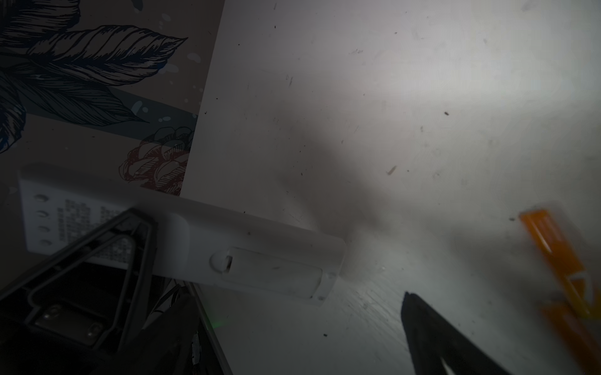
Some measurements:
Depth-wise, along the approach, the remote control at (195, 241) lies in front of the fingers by 32 millimeters.
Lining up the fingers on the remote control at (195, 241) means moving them 58 millimeters left and 7 millimeters up.
